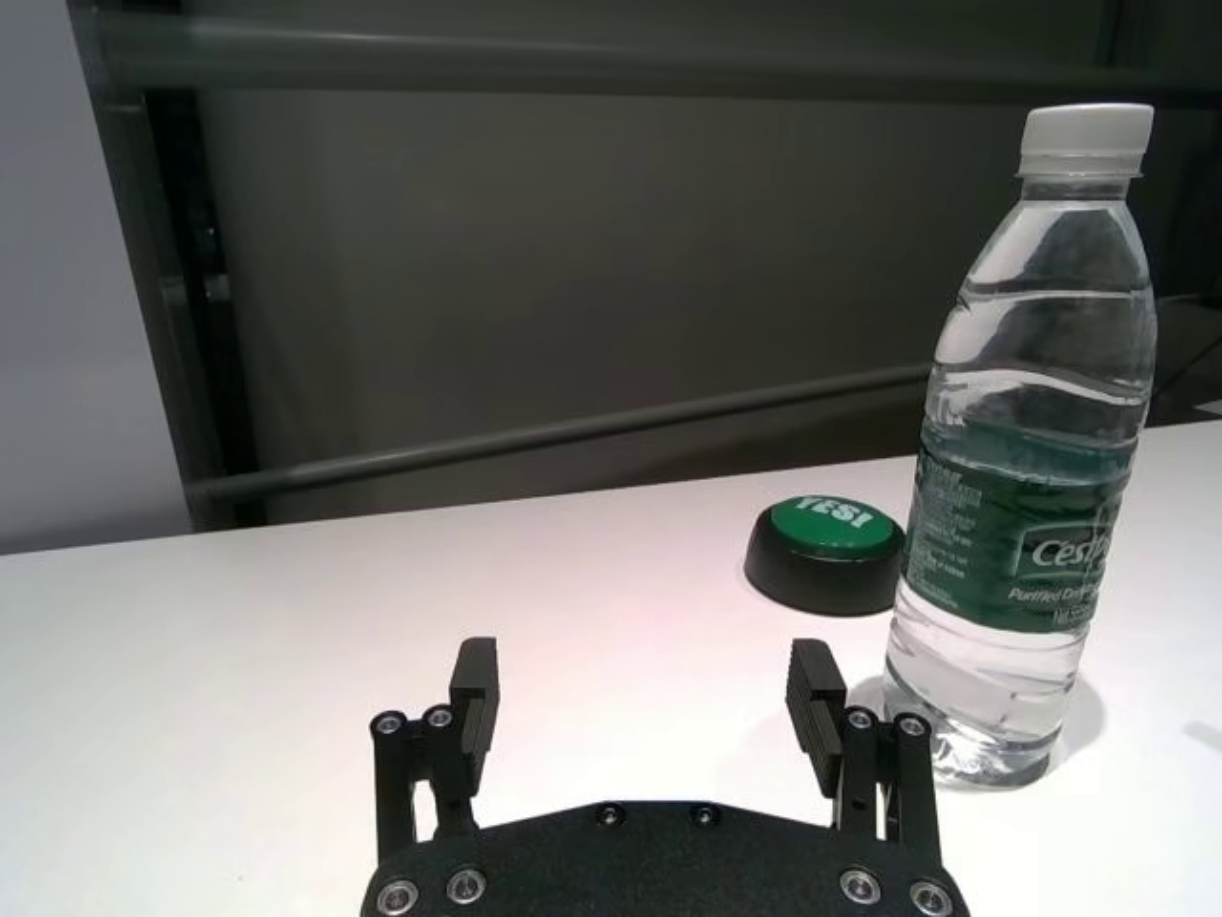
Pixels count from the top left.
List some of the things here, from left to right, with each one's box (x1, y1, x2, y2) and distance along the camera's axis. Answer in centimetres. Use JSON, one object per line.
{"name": "green and black button", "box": [745, 495, 903, 617], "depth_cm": 37.5}
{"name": "clear plastic water bottle", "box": [884, 105, 1155, 785], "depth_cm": 22.1}

